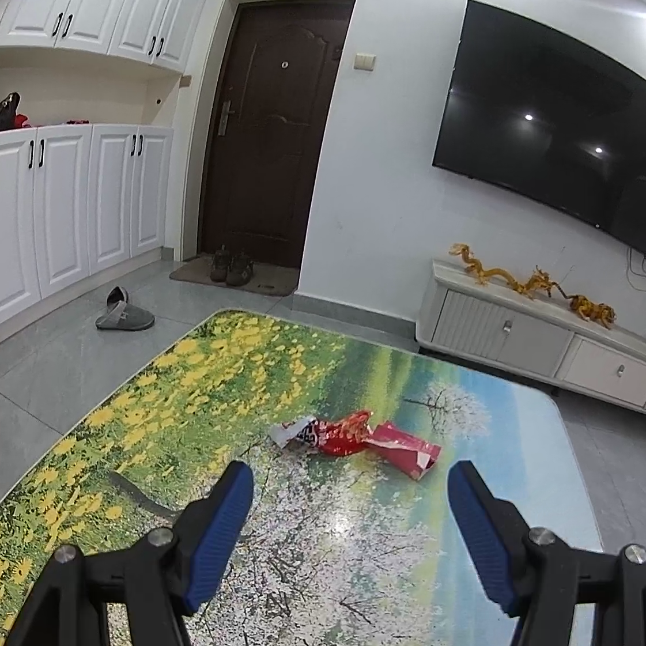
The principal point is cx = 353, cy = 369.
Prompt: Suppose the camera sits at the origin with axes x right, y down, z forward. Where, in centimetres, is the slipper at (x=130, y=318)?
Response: (-95.0, -23.3, 129.7)

